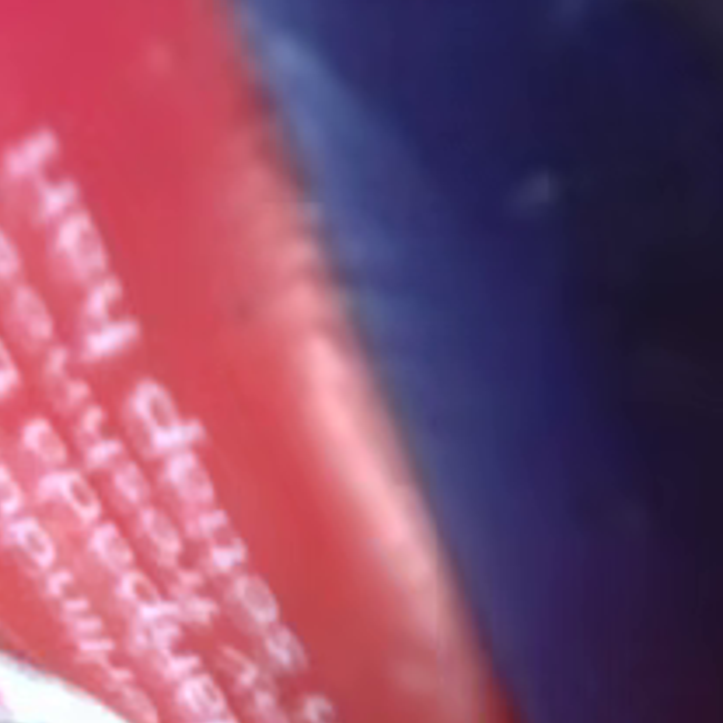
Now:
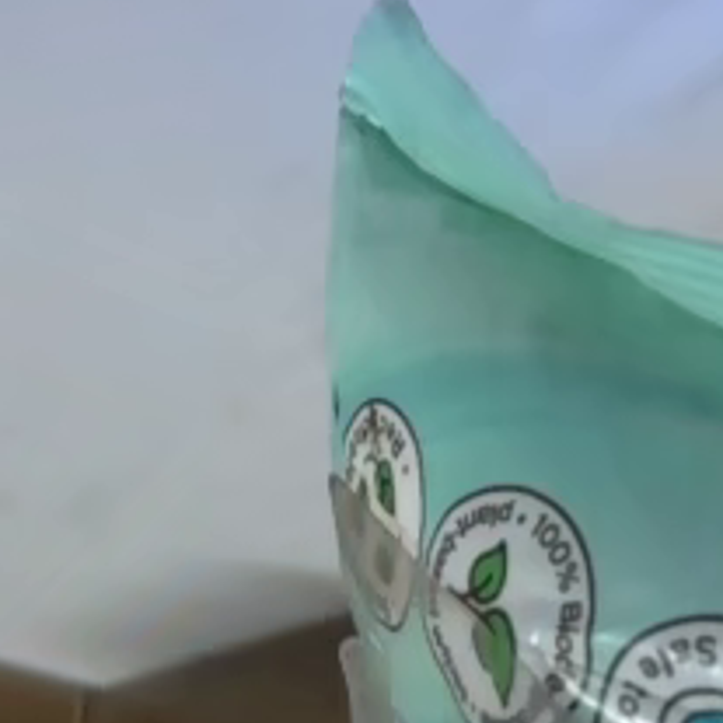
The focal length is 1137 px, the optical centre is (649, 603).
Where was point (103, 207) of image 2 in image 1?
out of view
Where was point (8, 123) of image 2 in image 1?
out of view
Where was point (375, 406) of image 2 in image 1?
moved
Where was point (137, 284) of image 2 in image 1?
out of view
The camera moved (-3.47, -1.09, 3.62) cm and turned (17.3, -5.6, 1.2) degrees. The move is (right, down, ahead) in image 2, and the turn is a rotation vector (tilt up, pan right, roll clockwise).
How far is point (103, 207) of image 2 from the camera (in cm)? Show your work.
Match in image 1: out of view, so can't triangulate
Depth ≈ 27.4 cm
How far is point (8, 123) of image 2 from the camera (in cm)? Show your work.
Match in image 1: out of view, so can't triangulate
Depth ≈ 25.0 cm
